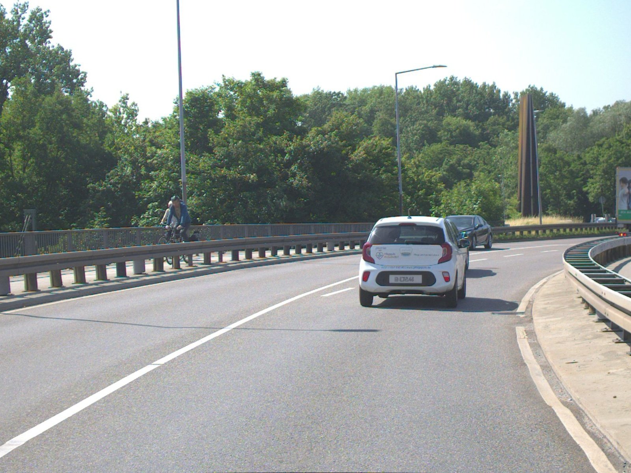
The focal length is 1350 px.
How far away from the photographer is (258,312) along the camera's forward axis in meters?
20.0

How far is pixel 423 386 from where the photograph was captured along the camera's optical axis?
11968 millimetres

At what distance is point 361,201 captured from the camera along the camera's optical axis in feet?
218

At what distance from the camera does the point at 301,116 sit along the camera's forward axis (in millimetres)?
71398

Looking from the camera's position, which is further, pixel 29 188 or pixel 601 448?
pixel 29 188

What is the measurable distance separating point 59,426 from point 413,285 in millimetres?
12287

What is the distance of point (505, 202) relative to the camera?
79.5m

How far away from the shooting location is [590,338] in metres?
15.3

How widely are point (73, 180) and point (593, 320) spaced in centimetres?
6239

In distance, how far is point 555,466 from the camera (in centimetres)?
809

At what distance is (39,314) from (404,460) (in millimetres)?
11885

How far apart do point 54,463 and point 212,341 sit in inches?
296

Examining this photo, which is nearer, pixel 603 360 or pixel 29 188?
pixel 603 360

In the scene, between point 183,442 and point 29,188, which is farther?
point 29,188

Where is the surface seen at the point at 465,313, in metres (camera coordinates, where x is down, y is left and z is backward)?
(1.15, -2.25, -20.34)

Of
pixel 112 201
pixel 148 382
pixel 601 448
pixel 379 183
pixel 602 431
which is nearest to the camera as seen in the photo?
pixel 601 448

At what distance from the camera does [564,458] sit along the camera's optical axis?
8357mm

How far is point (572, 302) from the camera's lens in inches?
843

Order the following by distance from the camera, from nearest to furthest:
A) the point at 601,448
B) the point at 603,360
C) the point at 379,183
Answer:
the point at 601,448 → the point at 603,360 → the point at 379,183

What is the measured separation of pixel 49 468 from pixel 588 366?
640 cm

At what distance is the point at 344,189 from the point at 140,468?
59.2m

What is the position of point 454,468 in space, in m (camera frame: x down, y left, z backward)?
(1.39, -0.84, -8.15)

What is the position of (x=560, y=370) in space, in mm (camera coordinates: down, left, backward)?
(1287, -2364, -13055)
